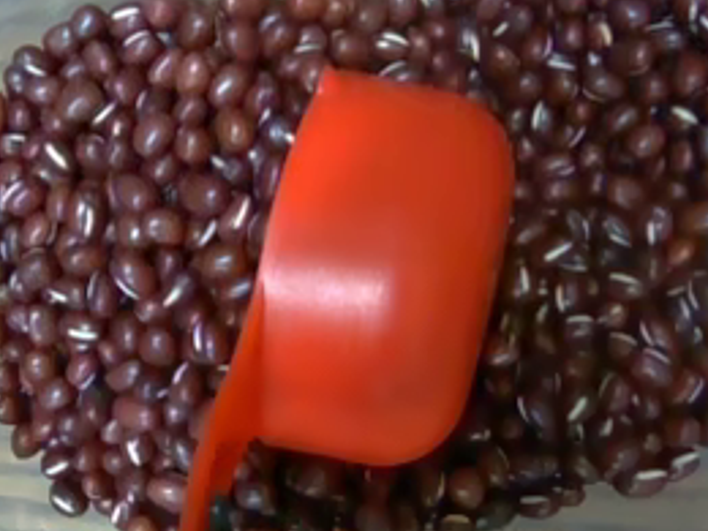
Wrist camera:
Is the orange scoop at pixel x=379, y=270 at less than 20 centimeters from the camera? Yes
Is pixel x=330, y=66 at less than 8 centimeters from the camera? No
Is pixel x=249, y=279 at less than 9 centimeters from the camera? No
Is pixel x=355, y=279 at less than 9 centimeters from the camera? No
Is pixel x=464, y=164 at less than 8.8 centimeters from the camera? No
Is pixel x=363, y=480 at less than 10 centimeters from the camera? No
